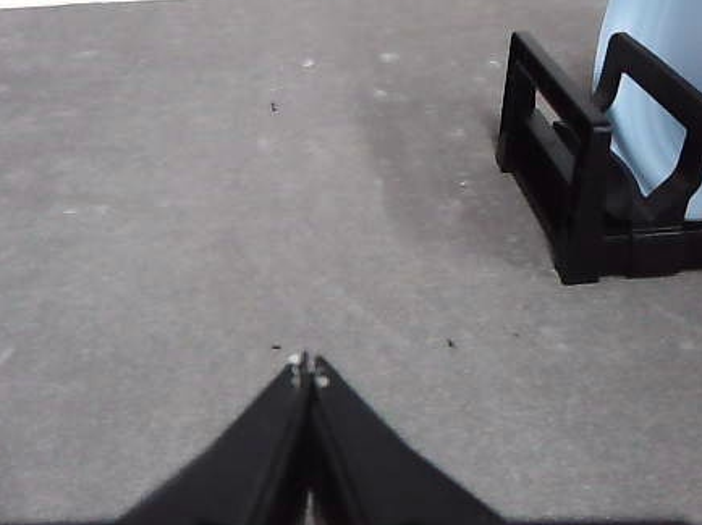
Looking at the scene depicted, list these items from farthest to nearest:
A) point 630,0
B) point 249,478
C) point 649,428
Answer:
point 630,0, point 649,428, point 249,478

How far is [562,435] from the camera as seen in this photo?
0.906 ft

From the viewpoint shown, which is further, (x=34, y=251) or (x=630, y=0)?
(x=630, y=0)

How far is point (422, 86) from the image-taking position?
0.54 metres

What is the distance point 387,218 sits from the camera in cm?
39.6

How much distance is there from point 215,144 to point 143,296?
15.9cm

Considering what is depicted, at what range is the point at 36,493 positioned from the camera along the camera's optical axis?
25.7 centimetres

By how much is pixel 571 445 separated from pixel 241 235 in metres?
0.20

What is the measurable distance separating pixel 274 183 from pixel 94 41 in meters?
0.32

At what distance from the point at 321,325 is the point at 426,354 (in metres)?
0.05

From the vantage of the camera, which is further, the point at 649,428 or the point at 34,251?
the point at 34,251

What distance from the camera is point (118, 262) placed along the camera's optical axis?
0.37 metres

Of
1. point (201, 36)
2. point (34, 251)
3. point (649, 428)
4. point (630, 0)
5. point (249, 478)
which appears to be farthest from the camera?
point (201, 36)

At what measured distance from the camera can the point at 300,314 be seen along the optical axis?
33.4 cm

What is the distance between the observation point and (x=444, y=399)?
0.954ft

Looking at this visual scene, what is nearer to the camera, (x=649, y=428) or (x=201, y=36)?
(x=649, y=428)

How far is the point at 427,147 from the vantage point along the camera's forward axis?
1.520 ft

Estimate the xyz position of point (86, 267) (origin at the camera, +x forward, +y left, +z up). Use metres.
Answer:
(0.366, 0.134, -0.003)

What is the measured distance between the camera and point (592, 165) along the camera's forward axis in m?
0.31

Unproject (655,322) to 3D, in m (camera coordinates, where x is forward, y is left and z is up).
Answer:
(0.326, -0.130, -0.025)

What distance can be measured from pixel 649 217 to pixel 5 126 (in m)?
0.42

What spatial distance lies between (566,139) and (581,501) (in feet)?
0.62

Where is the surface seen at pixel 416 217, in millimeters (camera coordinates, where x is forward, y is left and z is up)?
(397, -35, 25)
